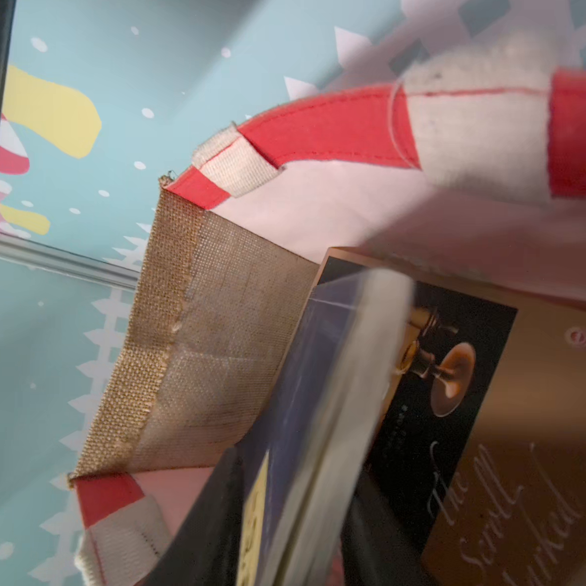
Right now, the black-and-tan book at (521, 432) is 11.4cm from the gripper tips.
